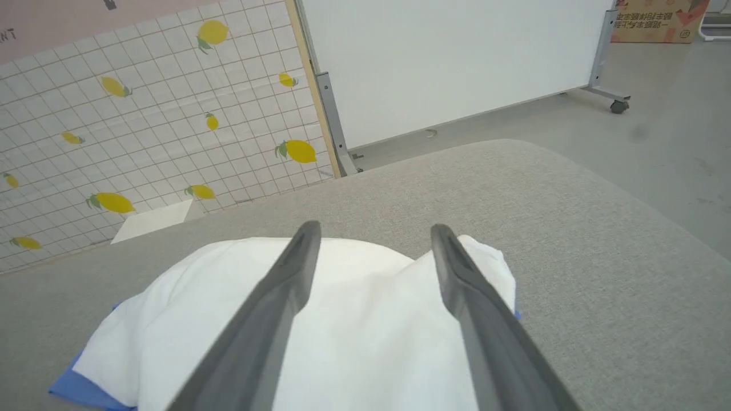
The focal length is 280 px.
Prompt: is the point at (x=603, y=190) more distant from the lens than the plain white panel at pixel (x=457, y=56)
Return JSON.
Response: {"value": false}

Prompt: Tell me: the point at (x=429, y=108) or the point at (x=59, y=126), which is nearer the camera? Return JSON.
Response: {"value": "point at (x=59, y=126)"}

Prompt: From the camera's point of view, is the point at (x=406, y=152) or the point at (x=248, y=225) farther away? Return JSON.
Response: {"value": "point at (x=406, y=152)"}

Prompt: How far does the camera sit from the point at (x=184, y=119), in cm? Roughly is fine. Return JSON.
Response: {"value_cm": 76}

